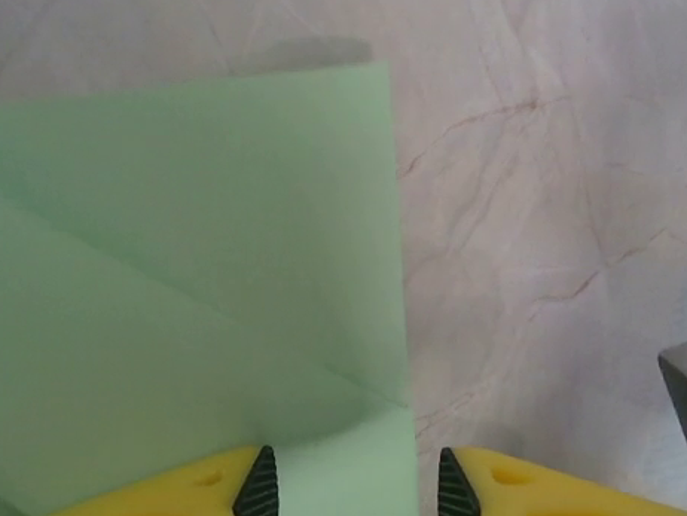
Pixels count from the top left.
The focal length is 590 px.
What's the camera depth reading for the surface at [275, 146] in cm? 8.4
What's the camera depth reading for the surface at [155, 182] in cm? 7.4
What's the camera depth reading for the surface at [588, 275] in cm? 15.0
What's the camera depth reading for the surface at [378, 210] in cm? 9.9
